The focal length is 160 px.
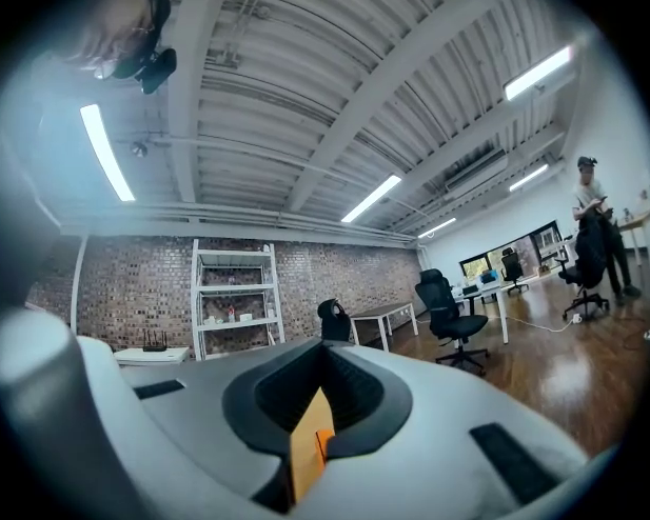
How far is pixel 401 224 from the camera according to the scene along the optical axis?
4.113 metres

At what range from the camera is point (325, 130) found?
1502 millimetres

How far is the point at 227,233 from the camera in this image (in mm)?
2295

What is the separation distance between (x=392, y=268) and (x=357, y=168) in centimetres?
298.4

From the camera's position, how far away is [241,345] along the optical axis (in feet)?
6.264

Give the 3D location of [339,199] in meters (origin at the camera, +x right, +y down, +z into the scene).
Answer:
(0.284, -1.157, 2.893)

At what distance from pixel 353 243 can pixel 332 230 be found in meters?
0.858

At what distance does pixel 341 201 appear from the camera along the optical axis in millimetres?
2961

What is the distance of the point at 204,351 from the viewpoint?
158.5 cm

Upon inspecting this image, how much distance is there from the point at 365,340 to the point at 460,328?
6.858 feet

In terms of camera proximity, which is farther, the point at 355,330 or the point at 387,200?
the point at 355,330

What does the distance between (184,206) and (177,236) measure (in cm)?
56.1

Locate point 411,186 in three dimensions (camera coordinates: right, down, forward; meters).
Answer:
(1.489, -1.245, 2.372)

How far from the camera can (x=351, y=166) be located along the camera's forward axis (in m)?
2.153

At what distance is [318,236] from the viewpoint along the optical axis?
326.5 cm

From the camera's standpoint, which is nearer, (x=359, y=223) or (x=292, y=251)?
(x=292, y=251)

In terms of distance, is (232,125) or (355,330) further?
(355,330)

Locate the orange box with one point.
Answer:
[321, 442]
